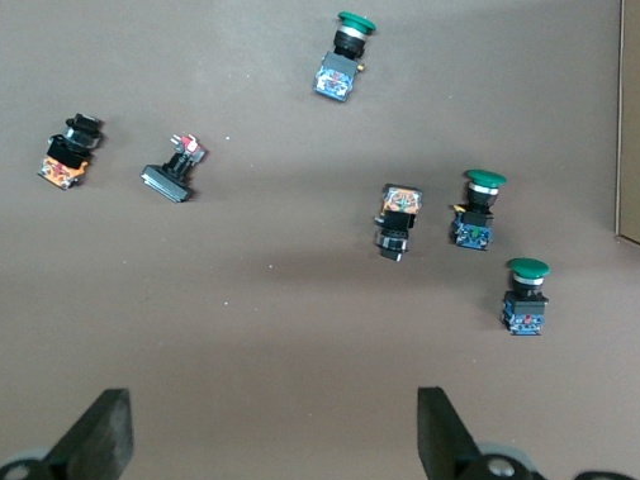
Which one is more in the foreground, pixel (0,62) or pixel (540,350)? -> Pixel (0,62)
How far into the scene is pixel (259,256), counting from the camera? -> 53.9 centimetres
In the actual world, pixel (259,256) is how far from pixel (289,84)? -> 18.6 centimetres
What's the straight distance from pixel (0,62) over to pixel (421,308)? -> 51.7 centimetres
